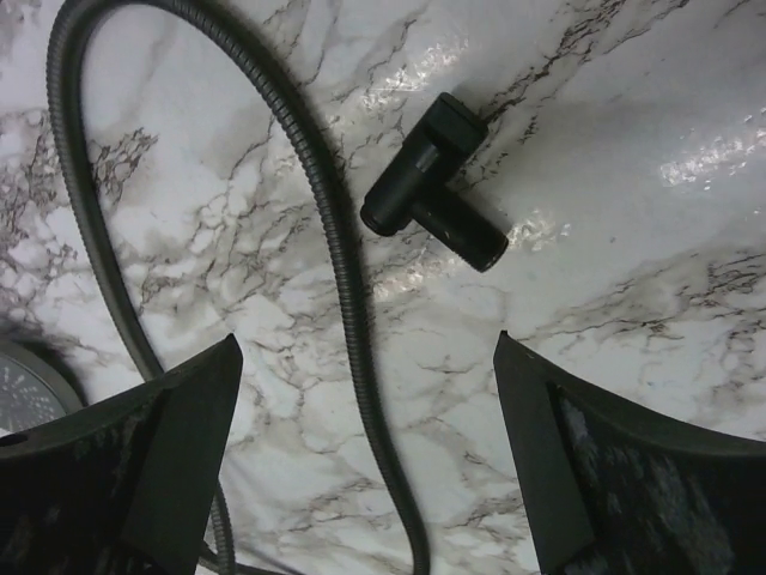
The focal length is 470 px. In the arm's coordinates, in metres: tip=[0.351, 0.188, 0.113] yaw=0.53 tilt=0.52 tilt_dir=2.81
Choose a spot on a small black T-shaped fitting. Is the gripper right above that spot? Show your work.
Small black T-shaped fitting: at (433, 180)
Where the gripper would land: (441, 242)
Error right in the picture ~ 0.001 m
Error up in the picture ~ 0.037 m
Picture right, in the arm's axes = (cos(yaw), sin(yaw)) = (cos(0.53), sin(0.53)) = (0.863, 0.506)
Picture up, in the arm's axes = (-sin(yaw), cos(yaw)) = (-0.506, 0.863)
Move = error right * picture right + error up * picture up = 0.001 * (0.863, 0.506) + 0.037 * (-0.506, 0.863) = (-0.018, 0.032) m
New position = tip + move = (0.351, 0.188) + (-0.018, 0.032) = (0.333, 0.220) m
Length of the move = sqrt((-0.018)**2 + 0.032**2) = 0.037 m
Lined up (within 0.02 m)? 0.037 >= 0.02, so no
